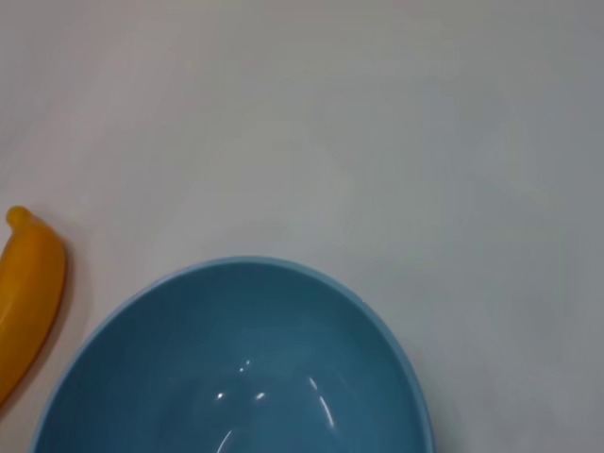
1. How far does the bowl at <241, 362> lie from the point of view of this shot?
24.9 cm
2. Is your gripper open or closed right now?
It can't be told, because no gripper fingers are visible in the photo.
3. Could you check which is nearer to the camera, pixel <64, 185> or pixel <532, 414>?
Pixel <532, 414>
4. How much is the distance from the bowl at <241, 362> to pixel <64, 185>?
19.3 cm
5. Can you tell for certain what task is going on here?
No, nothing is being moved in view, though the objects could suit a pick-and-place task.
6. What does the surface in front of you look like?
It is a plain, smooth, whitish-grey surface.
